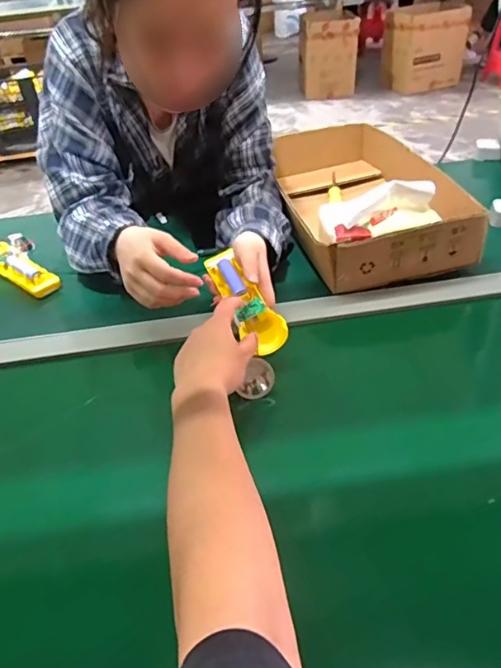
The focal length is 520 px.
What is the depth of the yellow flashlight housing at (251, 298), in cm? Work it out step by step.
Edge pixels: (207, 259), (277, 352)
Real size ≈ 13.7 cm
Size in the image = sqrt((277 - 207)^2 + (352 - 259)^2) = 116 px
Depth = focal length * real size / size in the image = 520 * 13.7 / 116 = 61.4 cm
